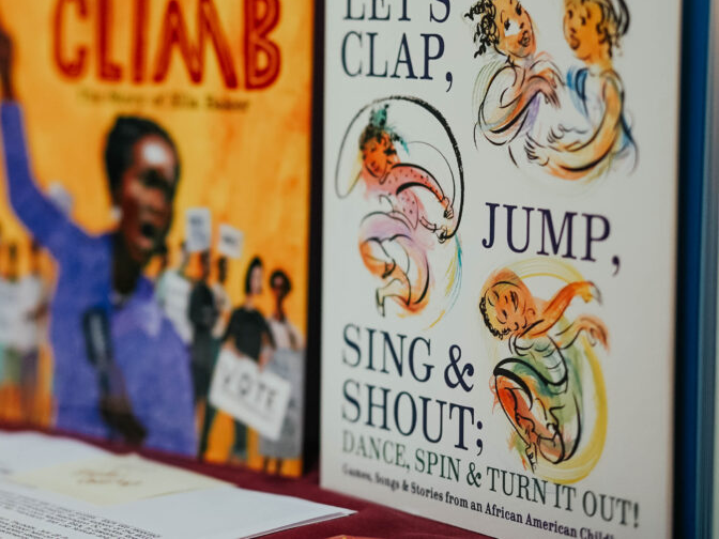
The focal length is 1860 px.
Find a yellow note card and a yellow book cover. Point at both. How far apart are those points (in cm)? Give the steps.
Yellow note card: at (115, 479), depth ≈ 80.8 cm
Yellow book cover: at (140, 147), depth ≈ 85.4 cm
Difference across the image ≈ 14.5 cm
Depth difference = 85.4 - 80.8 = 4.6 cm
Total distance = sqrt(difference across the image^2 + depth difference^2) = sqrt(14.5^2 + 4.6^2) = 15.2 cm
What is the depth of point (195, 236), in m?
0.84
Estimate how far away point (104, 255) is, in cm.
87.1
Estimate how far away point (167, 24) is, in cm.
84.2
